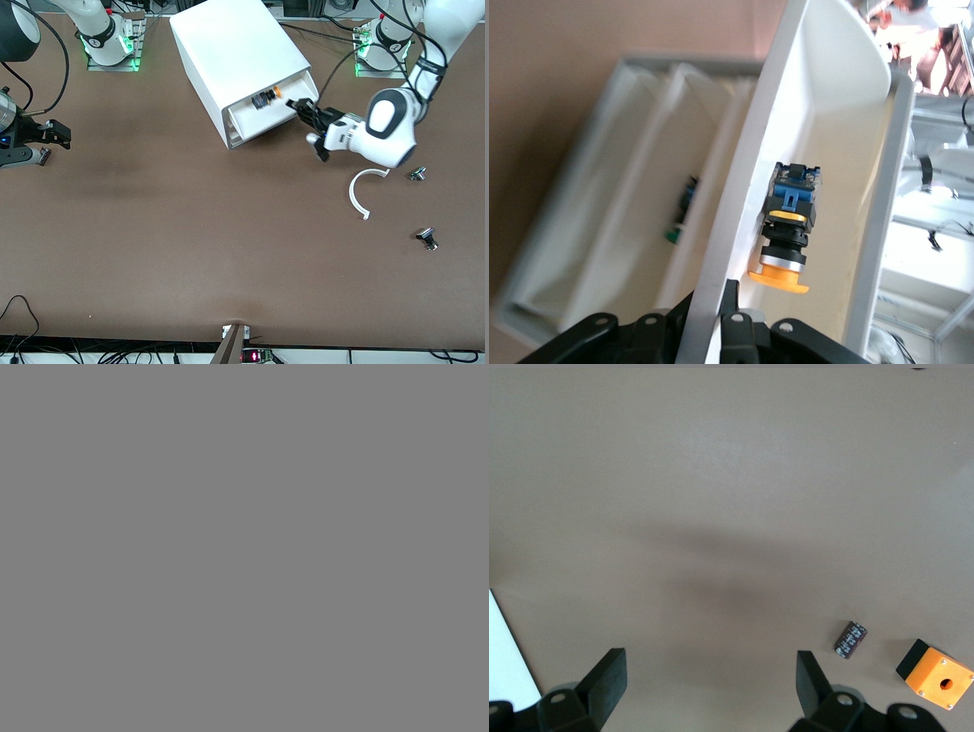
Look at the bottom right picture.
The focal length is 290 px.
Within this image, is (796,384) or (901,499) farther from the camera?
(901,499)

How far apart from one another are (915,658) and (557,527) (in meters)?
0.661

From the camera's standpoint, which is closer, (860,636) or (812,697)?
(812,697)

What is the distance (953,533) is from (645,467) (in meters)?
0.524

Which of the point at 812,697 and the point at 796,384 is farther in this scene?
the point at 796,384

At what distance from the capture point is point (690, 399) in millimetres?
449

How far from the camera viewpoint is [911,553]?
49.9 cm

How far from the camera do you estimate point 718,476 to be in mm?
472

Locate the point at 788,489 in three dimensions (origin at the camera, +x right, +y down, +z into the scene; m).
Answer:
(0.089, -0.101, 0.477)

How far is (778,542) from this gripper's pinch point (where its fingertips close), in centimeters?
34.9

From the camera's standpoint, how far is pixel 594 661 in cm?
53.7

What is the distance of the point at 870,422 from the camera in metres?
0.457

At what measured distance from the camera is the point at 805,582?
1.667 feet

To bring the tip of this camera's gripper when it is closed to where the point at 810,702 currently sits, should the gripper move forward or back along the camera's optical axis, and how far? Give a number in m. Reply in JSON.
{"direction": "back", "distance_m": 0.041}

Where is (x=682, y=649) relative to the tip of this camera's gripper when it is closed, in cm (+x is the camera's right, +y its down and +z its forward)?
(-8.2, 12.0, 36.9)

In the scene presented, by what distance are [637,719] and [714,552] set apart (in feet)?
1.194

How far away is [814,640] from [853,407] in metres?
0.395

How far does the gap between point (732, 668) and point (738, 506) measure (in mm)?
296

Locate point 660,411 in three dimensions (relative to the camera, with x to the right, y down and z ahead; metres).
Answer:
(-0.113, -0.216, 0.452)

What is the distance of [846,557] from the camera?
19.68 inches

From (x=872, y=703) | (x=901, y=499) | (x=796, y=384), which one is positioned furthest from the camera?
(x=872, y=703)

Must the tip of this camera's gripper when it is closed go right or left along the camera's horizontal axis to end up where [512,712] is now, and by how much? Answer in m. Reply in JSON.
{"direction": "left", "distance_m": 0.072}

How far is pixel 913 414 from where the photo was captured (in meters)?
0.455

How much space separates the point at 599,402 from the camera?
1.473ft

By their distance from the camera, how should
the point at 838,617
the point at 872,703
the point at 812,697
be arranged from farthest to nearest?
the point at 872,703, the point at 838,617, the point at 812,697

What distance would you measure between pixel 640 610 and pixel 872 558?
0.415 metres

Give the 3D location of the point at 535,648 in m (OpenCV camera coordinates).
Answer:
(-0.362, 0.179, 0.532)
